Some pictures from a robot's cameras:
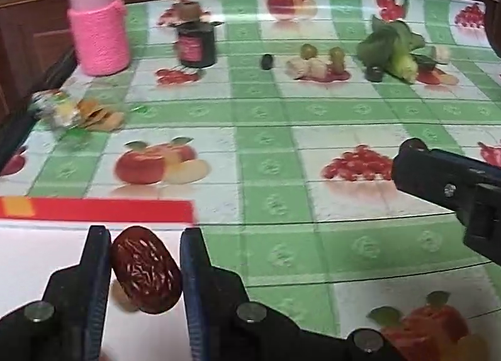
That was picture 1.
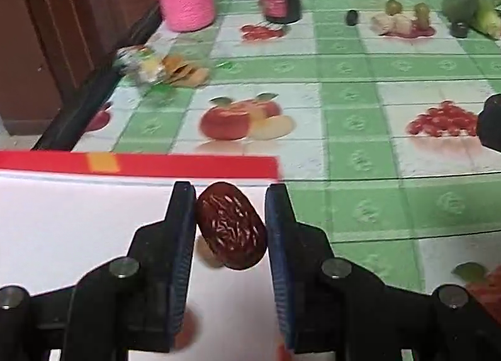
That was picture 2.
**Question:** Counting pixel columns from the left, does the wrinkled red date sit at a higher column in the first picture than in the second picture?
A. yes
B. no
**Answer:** B. no

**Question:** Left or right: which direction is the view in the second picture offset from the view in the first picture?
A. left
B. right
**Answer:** A. left

